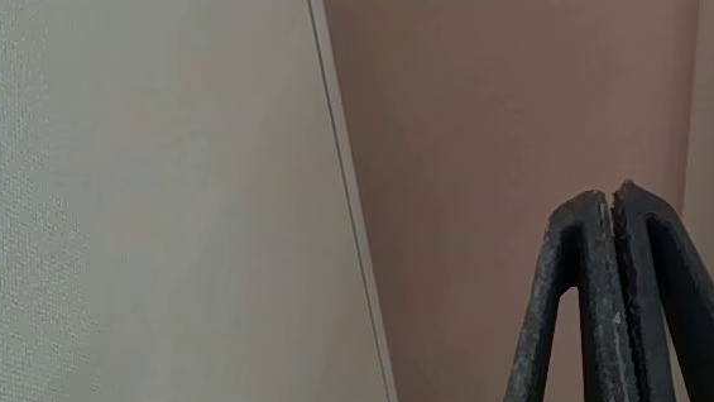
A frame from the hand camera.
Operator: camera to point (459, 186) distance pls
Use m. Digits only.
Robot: 0.696
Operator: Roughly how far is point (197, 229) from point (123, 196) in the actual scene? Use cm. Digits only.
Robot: 6.1
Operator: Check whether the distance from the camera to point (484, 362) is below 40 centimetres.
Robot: Nope.
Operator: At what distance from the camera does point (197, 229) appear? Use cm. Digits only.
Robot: 38.1
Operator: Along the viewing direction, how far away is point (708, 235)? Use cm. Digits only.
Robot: 63.3
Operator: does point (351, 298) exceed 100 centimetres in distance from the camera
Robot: Nope.
